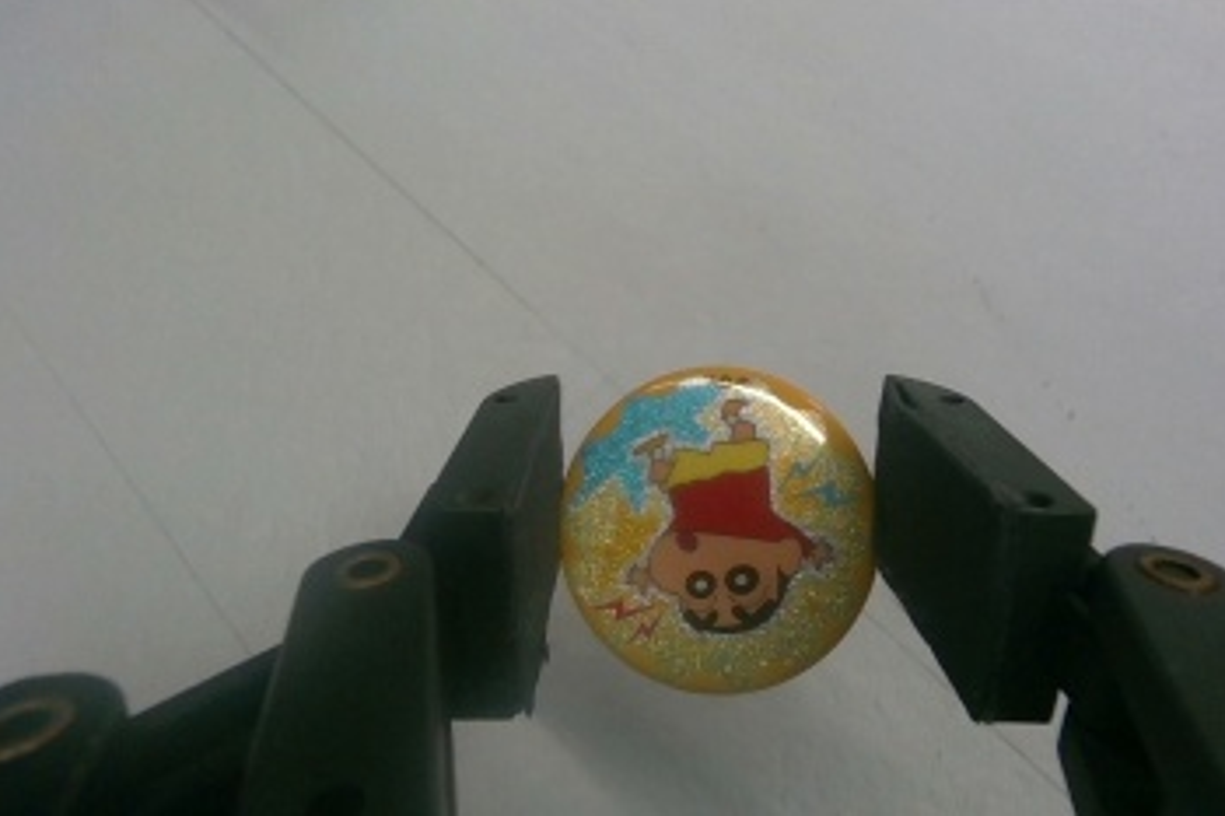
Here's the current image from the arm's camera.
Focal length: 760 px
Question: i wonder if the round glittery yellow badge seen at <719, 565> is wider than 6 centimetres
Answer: no

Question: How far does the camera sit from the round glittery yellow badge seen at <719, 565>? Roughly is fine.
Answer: Around 8 centimetres.

